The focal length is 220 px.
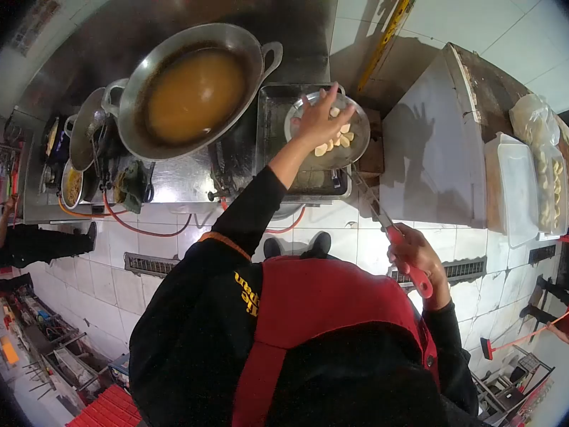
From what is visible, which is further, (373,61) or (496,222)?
(373,61)

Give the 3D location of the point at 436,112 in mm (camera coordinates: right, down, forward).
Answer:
(495, -338, 539)

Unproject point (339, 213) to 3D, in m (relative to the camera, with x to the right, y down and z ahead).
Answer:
(0.334, -0.001, 1.302)

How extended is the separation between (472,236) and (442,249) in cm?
33.0

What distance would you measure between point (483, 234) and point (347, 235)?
4.128 feet

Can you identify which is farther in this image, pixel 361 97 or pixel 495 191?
pixel 361 97

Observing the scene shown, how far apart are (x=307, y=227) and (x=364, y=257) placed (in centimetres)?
42.5

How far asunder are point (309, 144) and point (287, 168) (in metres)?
0.055

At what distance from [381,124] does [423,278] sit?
1.037m

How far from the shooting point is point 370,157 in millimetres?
1094

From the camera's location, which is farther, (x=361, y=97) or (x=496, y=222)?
(x=361, y=97)

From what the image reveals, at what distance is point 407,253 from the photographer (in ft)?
1.104

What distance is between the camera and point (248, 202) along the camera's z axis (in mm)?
361

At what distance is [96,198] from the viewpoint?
757mm

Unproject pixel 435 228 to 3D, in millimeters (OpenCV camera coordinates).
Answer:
(1067, 107, 1281)

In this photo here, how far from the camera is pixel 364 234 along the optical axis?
4.404 feet

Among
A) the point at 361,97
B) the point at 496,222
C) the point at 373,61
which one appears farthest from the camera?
the point at 361,97

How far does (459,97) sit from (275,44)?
51.5cm

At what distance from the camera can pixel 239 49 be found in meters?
0.478

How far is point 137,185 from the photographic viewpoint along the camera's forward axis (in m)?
0.697

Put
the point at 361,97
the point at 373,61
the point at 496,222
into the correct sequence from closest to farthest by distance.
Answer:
the point at 496,222, the point at 373,61, the point at 361,97

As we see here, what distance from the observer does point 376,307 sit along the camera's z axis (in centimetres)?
18.3

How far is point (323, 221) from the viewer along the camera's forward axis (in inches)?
51.37
